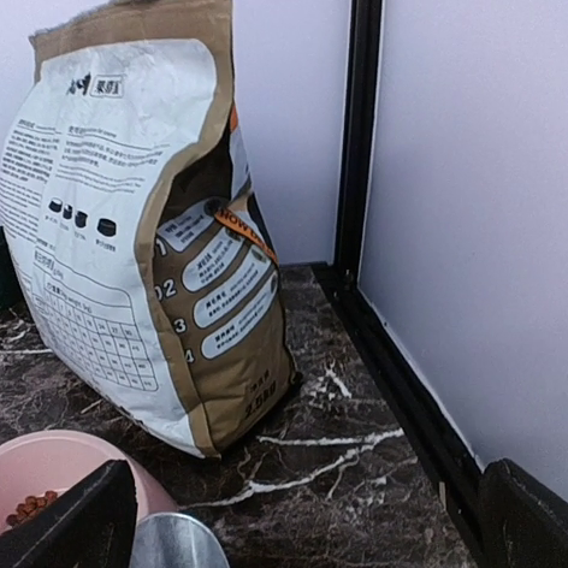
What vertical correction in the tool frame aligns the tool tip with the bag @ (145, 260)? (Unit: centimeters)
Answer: Shift 1.8 centimeters up to line up.
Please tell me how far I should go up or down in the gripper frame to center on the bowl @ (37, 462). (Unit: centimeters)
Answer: Nudge it 11.9 centimeters down.
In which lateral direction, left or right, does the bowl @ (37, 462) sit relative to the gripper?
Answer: Left, judging by the image.
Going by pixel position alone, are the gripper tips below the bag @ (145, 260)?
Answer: Yes.
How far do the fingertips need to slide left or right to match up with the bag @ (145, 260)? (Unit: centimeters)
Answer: Looks like 7.4 centimeters left.
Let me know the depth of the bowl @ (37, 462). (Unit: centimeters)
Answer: I'd say 21.9 centimeters.
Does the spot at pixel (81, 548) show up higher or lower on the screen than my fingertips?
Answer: The spot at pixel (81, 548) is lower in the photo.
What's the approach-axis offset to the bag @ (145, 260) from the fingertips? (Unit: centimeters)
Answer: The bag @ (145, 260): 10.2 centimeters.
